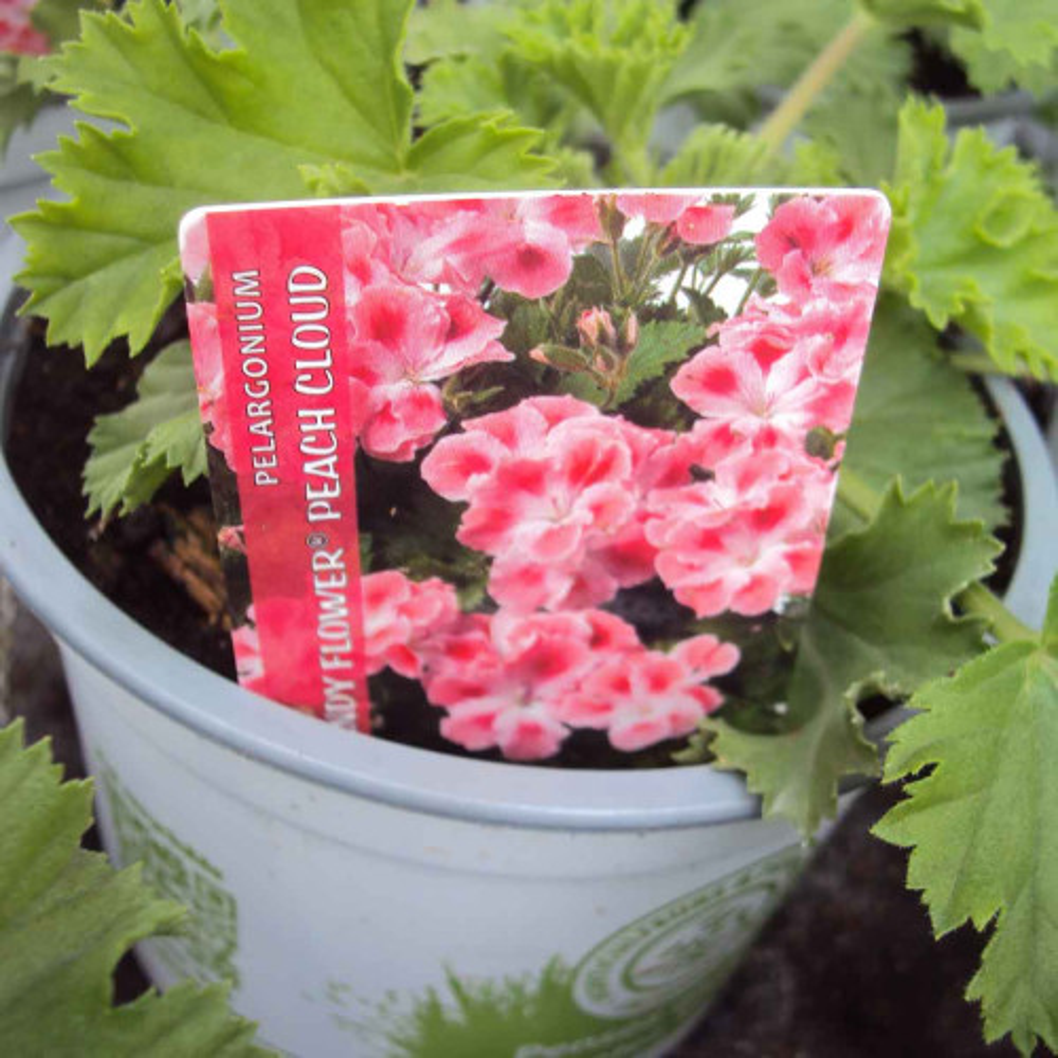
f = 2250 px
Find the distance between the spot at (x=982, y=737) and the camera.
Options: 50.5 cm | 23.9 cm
23.9 cm
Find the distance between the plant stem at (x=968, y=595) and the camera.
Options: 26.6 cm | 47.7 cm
26.6 cm
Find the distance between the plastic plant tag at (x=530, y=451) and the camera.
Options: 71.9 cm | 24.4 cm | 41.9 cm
24.4 cm
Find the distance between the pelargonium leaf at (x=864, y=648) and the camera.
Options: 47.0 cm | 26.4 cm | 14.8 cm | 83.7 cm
26.4 cm
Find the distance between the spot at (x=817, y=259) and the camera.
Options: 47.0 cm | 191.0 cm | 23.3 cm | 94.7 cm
23.3 cm
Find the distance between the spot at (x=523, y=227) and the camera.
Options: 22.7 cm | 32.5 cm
22.7 cm
